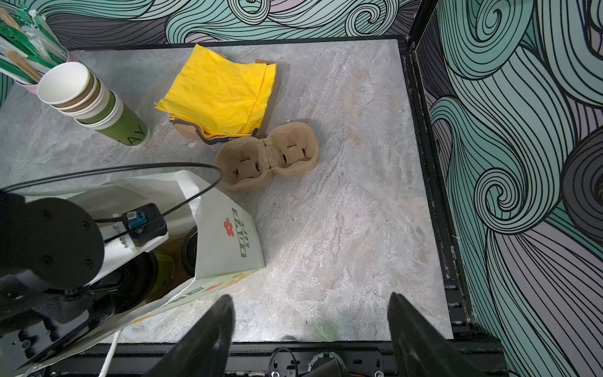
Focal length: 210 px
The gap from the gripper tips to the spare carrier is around 14.8 in.
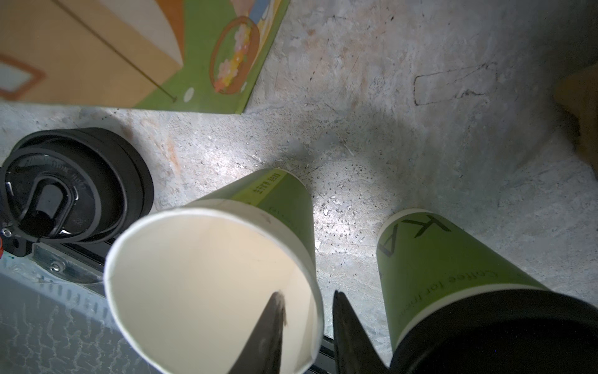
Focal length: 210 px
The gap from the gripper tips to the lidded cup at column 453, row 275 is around 2.6 in.
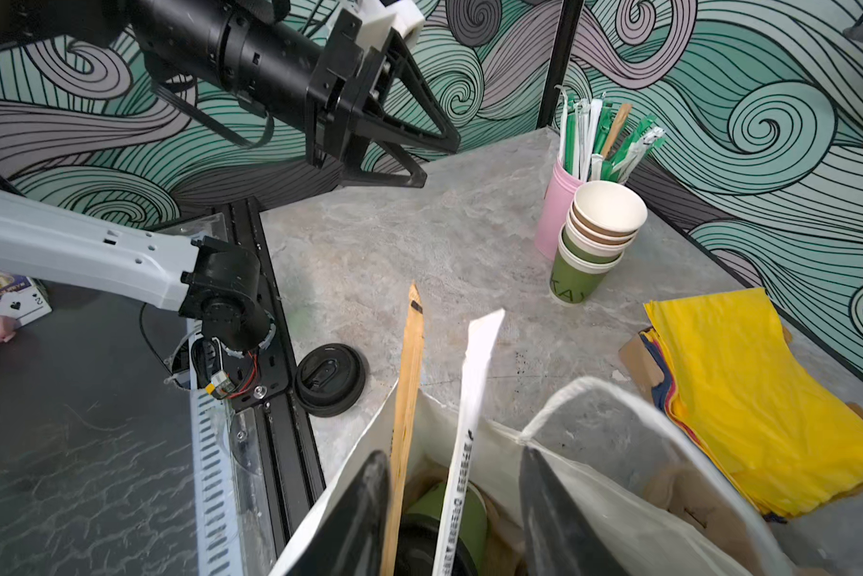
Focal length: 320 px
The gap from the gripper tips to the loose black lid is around 14.1 in.
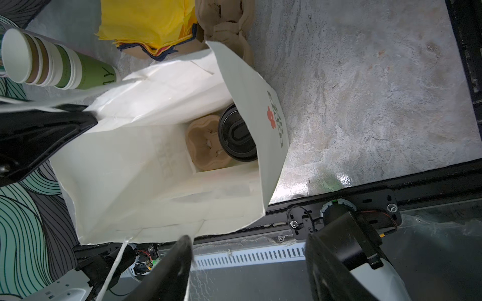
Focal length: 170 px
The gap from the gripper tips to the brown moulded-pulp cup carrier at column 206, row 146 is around 11.9 in.
